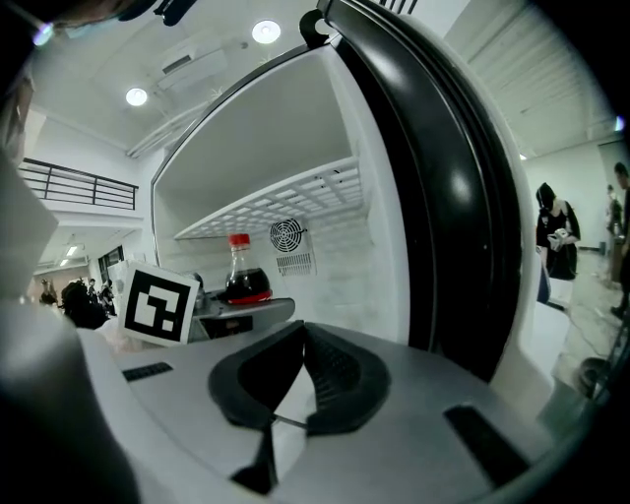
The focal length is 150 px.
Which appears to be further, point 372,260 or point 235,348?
point 372,260

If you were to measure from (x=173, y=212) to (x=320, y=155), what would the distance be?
324mm

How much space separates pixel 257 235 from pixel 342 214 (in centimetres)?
21.7

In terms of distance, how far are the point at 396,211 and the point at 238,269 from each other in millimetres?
188

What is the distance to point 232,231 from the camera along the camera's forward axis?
1.076 ft

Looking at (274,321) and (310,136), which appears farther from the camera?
(310,136)

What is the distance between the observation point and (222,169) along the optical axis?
234mm

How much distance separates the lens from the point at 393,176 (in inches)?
2.84

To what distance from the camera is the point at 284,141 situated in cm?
20.0

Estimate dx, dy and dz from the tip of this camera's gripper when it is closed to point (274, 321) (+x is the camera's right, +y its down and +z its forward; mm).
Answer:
(-35, 30, 59)

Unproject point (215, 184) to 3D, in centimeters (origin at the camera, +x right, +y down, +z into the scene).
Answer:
(-20.1, -14.5, 27.2)

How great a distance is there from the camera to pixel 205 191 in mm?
286

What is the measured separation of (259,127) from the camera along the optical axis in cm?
16.4

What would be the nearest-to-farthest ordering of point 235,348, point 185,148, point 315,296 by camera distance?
point 235,348 < point 185,148 < point 315,296

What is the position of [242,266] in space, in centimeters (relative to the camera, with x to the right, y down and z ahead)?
(-8.9, 1.9, 18.9)

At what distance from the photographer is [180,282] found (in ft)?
0.340

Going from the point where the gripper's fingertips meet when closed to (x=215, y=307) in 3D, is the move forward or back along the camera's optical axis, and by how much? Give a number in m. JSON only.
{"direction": "forward", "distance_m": 0.034}

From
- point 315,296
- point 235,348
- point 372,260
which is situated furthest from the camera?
point 315,296

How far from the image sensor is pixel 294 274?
0.343m

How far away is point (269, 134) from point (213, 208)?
25.3 cm

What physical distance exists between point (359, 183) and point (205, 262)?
356mm

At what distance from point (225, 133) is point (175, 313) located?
226 mm

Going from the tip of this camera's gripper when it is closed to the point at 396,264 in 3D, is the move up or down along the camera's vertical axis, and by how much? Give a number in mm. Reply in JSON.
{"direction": "up", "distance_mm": 46}

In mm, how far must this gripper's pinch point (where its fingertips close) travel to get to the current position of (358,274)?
212

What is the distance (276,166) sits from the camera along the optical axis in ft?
0.864

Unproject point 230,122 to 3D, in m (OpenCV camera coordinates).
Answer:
(-0.101, -0.168, 0.143)

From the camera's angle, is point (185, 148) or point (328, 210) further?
point (328, 210)
